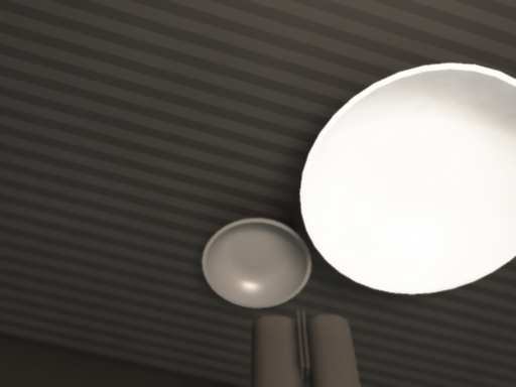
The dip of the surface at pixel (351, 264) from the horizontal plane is 68°.
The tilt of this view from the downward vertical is 28°.
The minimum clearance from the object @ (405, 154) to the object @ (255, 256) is 21 millimetres.
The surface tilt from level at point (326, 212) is 52°.
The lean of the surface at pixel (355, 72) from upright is 90°.
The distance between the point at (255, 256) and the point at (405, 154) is 144 millimetres.
